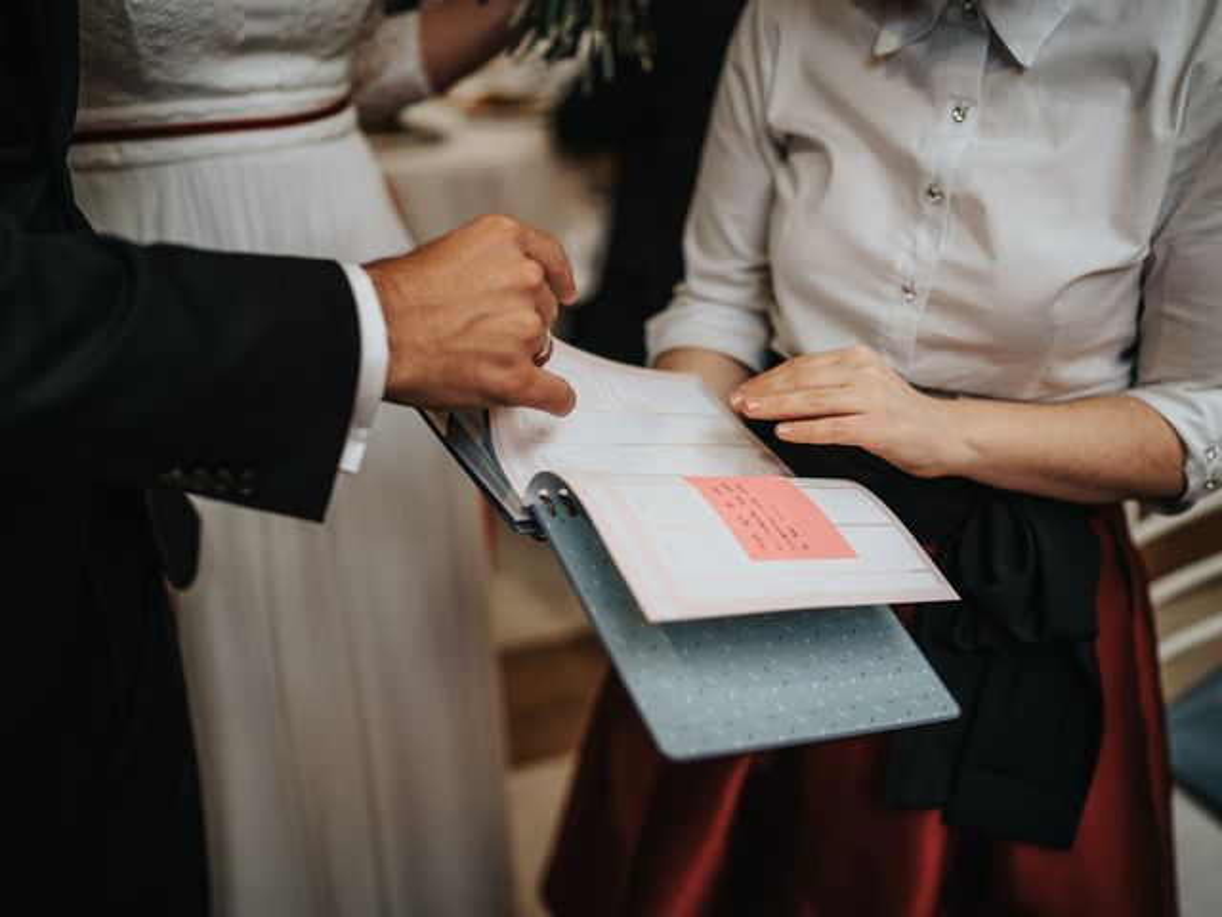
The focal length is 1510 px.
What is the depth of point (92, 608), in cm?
78.1
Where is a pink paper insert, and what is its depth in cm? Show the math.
Pixel: (774, 518)
Edge pixels: (686, 478), (854, 556)
Apparent span = √((854 − 686)² + (556 − 478)²) = 185 px
True span ≈ 8.1 cm
Distance from the camera = focal length × true span / apparent span = 1510 × 8.1 / 185 = 66.1 cm
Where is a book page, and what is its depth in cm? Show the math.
Pixel: (755, 545)
Edge pixels: (590, 518), (942, 575)
Apparent span = √((942 − 590)² + (575 − 518)²) = 357 px
True span ≈ 15.2 cm
Distance from the camera = focal length × true span / apparent span = 1510 × 15.2 / 357 = 64.3 cm
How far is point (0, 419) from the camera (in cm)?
60.2
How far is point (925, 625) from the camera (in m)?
0.793
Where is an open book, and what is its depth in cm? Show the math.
Pixel: (690, 499)
Edge pixels: (426, 415), (949, 598)
Apparent span = √((949 − 426)² + (598 − 415)²) = 554 px
True span ≈ 24.7 cm
Distance from the camera = focal length × true span / apparent span = 1510 × 24.7 / 554 = 67.3 cm
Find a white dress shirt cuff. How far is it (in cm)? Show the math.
Pixel: (367, 367)
Edge pixels: (356, 472), (367, 274)
Apparent span = √((367 − 356)² + (472 − 274)²) = 198 px
True span ≈ 8.7 cm
Distance from the camera = focal length × true span / apparent span = 1510 × 8.7 / 198 = 66.3 cm
